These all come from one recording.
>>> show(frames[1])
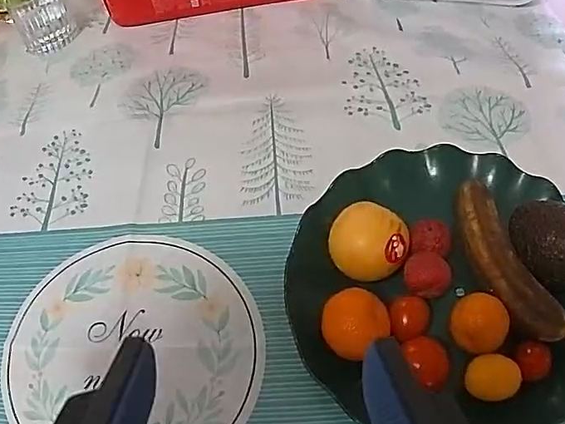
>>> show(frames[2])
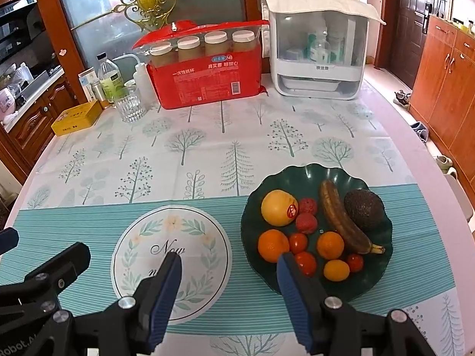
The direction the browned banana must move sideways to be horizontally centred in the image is left.
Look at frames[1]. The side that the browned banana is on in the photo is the right.
